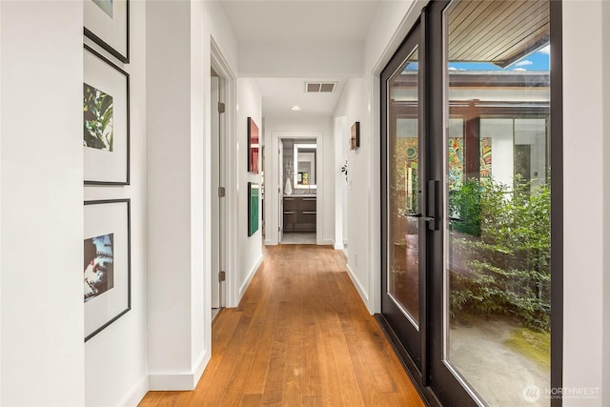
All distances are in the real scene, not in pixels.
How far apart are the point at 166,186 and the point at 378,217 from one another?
1778 mm

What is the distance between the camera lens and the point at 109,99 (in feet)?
4.80

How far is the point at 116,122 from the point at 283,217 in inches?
273

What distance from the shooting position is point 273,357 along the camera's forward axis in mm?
2207

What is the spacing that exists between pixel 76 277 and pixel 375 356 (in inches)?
73.6

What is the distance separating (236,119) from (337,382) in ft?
7.57

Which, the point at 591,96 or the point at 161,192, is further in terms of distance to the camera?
the point at 161,192

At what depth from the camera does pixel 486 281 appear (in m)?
1.35

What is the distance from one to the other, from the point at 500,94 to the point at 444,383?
50.5 inches

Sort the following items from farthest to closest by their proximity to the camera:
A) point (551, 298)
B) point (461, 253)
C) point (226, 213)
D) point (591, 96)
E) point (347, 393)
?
point (226, 213), point (347, 393), point (461, 253), point (551, 298), point (591, 96)

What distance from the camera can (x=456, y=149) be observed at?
1.59 meters

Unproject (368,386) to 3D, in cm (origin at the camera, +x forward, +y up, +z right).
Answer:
(187, -97, 34)

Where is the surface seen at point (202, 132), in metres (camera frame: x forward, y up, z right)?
(2.06, 0.41, -0.60)

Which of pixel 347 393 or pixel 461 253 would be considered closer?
pixel 461 253

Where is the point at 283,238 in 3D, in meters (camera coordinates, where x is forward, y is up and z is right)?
(7.71, -0.77, -0.47)

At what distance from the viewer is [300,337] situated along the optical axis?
2.52 metres

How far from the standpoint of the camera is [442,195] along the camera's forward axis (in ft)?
5.65

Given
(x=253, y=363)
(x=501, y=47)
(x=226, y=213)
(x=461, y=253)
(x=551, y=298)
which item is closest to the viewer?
(x=551, y=298)

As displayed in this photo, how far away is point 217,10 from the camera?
250 centimetres

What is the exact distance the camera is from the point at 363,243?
3389 mm

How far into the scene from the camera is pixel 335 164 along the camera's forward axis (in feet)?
21.7

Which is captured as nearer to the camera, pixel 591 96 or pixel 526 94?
pixel 591 96

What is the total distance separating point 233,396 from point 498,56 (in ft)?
6.23
